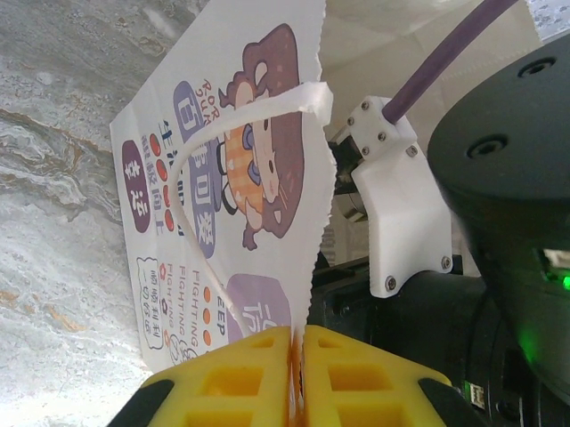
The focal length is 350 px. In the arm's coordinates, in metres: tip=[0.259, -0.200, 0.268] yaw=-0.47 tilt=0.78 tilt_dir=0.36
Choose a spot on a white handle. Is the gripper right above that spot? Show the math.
White handle: pixel (267, 101)
Where the gripper would land: (142, 282)
Offset right in the picture ≈ -0.006 m (measured parallel to the ground, though from here the point appears right of the landing spot)
Offset up in the picture ≈ 0.067 m
Picture right, in the arm's axes = (cos(yaw), sin(yaw)) = (cos(-0.47), sin(-0.47)) = (0.892, -0.453)
Picture up, in the arm's axes = (-sin(yaw), cos(yaw)) = (0.453, 0.892)
Move = offset right × picture right + offset up × picture up = -0.006 × (0.892, -0.453) + 0.067 × (0.453, 0.892) = (0.025, 0.062) m
Target = tip + move = (0.259, -0.200) + (0.025, 0.062) = (0.284, -0.138) m
Distance to move = √(0.025² + 0.062²) = 0.067 m
Lined up (within 0.02 m)? 0.067 ≥ 0.02, so no
